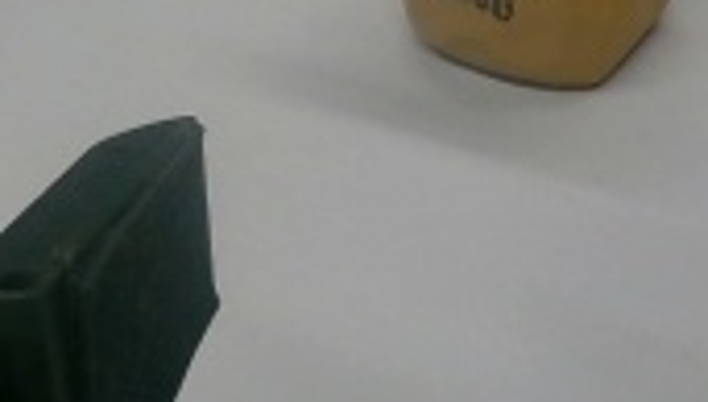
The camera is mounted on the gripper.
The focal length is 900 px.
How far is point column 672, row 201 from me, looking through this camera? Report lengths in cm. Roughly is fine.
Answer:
22 centimetres
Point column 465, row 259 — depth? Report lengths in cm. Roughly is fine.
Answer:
22 centimetres
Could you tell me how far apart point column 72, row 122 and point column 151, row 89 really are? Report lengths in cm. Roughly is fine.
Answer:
3 centimetres
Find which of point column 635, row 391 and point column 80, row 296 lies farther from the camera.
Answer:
point column 635, row 391
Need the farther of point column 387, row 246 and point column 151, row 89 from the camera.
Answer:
point column 151, row 89
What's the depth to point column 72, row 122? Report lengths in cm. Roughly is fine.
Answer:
30 centimetres
